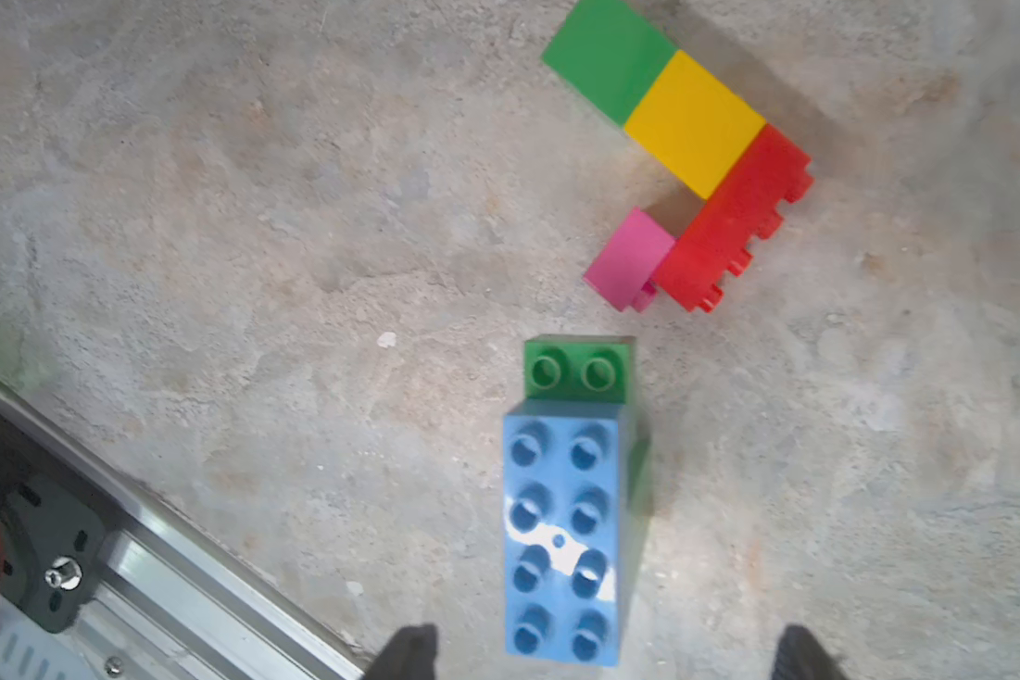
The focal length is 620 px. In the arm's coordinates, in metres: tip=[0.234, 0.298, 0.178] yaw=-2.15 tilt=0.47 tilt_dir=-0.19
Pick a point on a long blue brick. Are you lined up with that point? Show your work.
Long blue brick: at (564, 536)
Where the gripper would land: (682, 413)
Error right in the picture ≈ -0.024 m
Error up in the picture ≈ -0.011 m
Picture right, in the arm's axes = (cos(yaw), sin(yaw)) = (cos(-2.15), sin(-2.15)) = (-0.547, -0.837)
Picture up, in the arm's axes = (-sin(yaw), cos(yaw)) = (0.837, -0.547)
Move = error right * picture right + error up * picture up = -0.024 * (-0.547, -0.837) + (-0.011) * (0.837, -0.547) = (0.004, 0.026) m
Target = tip + move = (0.234, 0.298) + (0.004, 0.026) = (0.238, 0.324) m
Length of the move = sqrt(0.004^2 + 0.026^2) = 0.026 m
Lined up (within 0.02 m)? 0.026 >= 0.02, so no
